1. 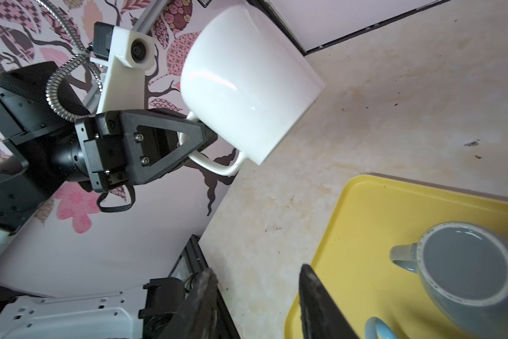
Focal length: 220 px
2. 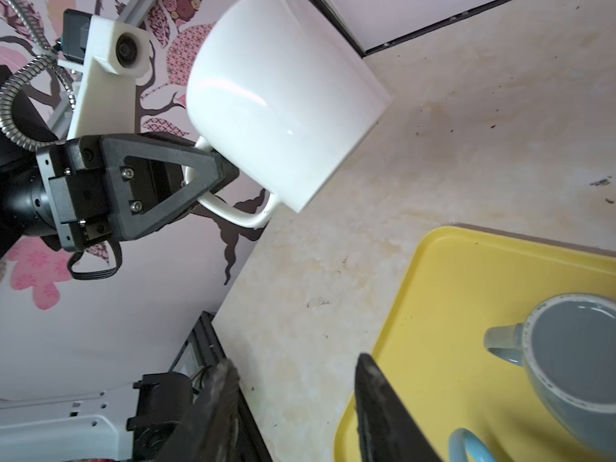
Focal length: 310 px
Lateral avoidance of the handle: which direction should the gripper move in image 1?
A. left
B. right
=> A.
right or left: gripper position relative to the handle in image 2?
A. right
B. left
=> B.
